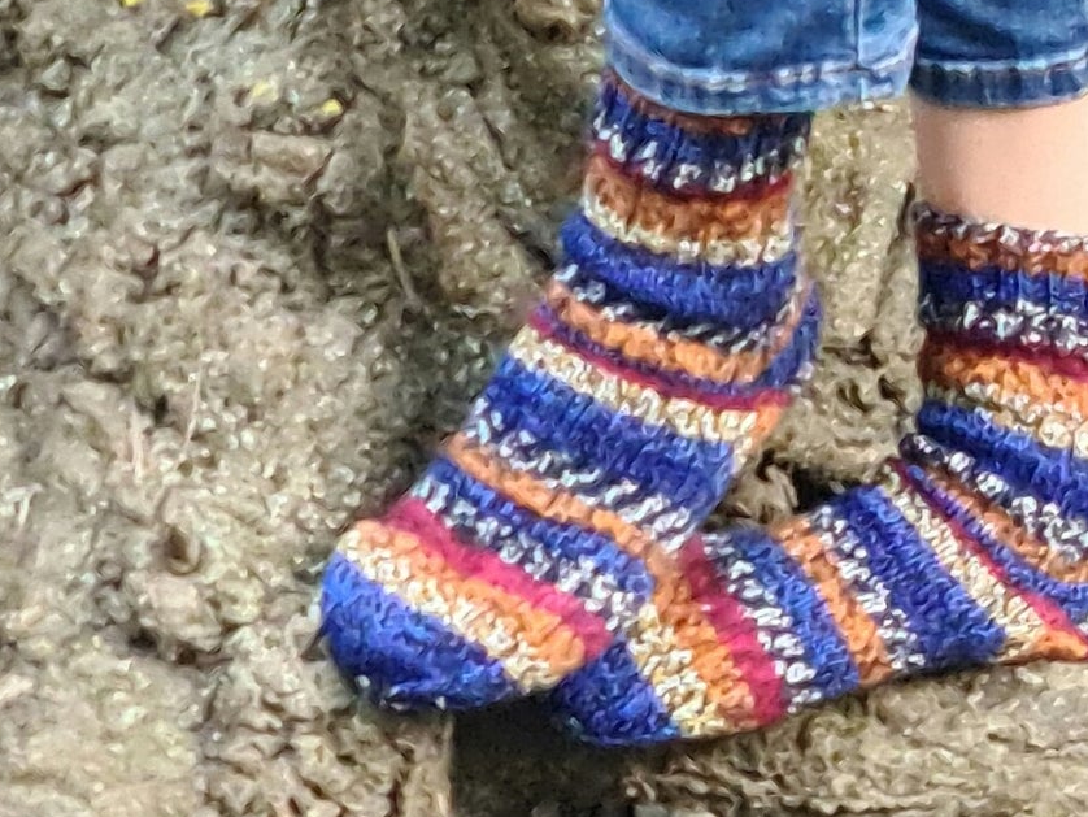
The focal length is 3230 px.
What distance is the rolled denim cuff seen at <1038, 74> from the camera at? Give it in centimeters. 116.6 cm.
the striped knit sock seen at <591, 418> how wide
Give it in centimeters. About 8.9 cm, judging by the image.
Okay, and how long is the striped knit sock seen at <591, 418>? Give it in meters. It measures roughly 0.247 m.
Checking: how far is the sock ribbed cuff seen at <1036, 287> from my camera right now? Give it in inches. It's 47.5 in away.
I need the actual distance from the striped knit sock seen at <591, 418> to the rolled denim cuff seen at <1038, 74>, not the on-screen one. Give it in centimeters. They're about 20.6 cm apart.
